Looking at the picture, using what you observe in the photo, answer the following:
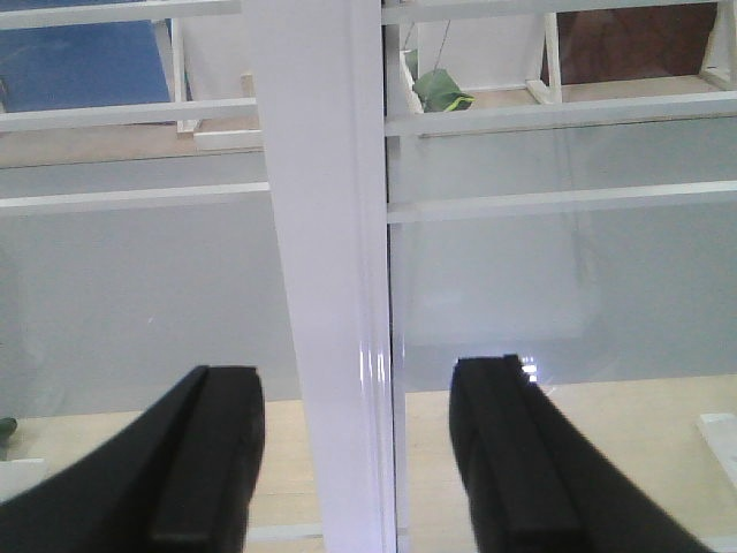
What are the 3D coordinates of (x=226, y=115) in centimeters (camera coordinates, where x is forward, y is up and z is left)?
(38.7, 9.0, 8.6)

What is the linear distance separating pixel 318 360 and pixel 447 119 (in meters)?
0.215

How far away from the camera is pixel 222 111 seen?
0.384 metres

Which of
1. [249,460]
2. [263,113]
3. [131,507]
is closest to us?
[131,507]

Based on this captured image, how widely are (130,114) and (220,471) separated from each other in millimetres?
350

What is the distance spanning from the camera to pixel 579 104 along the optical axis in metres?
0.387

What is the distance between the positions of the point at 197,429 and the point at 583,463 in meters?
0.059

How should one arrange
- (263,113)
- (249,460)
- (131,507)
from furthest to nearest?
(263,113) → (249,460) → (131,507)

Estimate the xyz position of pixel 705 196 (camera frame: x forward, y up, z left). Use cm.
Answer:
(39.3, 3.6, -23.8)

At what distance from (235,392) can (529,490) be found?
2.04 inches

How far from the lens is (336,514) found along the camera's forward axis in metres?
0.579

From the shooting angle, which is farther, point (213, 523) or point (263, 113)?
point (263, 113)

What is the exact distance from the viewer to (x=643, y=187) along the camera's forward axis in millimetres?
387

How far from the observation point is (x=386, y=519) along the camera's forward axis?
579 mm

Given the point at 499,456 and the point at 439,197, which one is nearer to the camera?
the point at 499,456

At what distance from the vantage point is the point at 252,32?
32.3 centimetres

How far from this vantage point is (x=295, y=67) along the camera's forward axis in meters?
0.332

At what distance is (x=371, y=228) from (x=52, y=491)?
0.329 meters

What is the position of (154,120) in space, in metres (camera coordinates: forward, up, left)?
(0.391, 0.088, 0.135)

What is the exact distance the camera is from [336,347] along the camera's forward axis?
456 millimetres

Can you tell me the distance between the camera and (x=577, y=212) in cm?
40.7

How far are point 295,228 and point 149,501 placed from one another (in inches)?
12.68

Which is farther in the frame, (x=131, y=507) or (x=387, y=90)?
(x=387, y=90)
